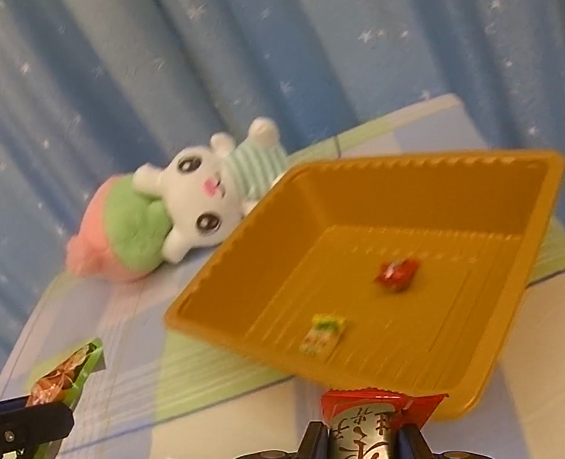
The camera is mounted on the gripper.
**Question:** What is the distance between the point at column 241, row 267 and the point at column 166, row 272, measured point to point? Report lengths in centimeters.
**Answer:** 21.3

**Question:** What is the distance between the point at column 299, row 312 and the point at column 505, row 377, measured point to point? Report lengths in centimeters.
**Answer:** 19.2

**Question:** What is the distance between the point at column 41, row 130 and the point at column 7, row 230, measured point to point? Report lengths in centimeters.
**Answer:** 24.9

**Question:** Which is the closer of the two, the point at column 166, row 272 or the point at column 241, row 267?
**Answer:** point at column 241, row 267

**Question:** Identify whichever of the point at column 56, row 438 and the point at column 505, row 377 lies farther from the camera.
**Answer:** point at column 505, row 377

